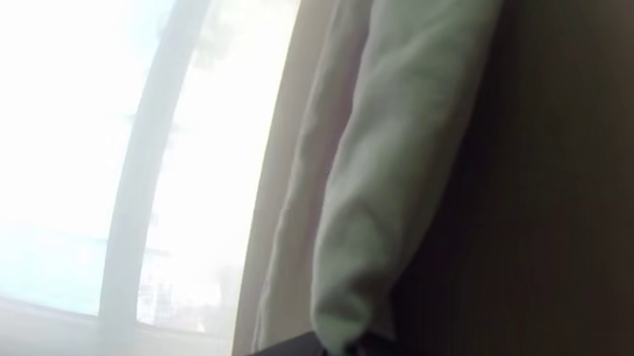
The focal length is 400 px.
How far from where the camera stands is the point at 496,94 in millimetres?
139

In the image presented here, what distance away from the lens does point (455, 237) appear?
0.141 meters

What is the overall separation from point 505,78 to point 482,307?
8.4cm

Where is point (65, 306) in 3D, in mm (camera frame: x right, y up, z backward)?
(-363, -169, -471)

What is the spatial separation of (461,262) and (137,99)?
546 millimetres

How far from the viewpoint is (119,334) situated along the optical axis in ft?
1.636

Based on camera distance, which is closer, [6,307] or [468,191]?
[468,191]

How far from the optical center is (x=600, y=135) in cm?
9.5

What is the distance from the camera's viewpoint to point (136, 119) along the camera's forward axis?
548 millimetres

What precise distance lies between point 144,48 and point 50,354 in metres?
0.479

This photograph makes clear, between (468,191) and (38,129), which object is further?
(38,129)

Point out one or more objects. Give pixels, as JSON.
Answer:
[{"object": "t-shirt", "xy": [412, 87]}]

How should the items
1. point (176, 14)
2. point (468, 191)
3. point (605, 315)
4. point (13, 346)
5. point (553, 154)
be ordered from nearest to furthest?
1. point (605, 315)
2. point (553, 154)
3. point (468, 191)
4. point (13, 346)
5. point (176, 14)

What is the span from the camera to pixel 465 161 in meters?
0.147

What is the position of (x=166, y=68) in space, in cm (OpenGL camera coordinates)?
(-22.9, 17.3, -57.2)

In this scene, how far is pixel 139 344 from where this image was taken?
0.507 meters

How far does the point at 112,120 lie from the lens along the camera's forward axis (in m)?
0.534

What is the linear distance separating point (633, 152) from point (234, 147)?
54.2 cm
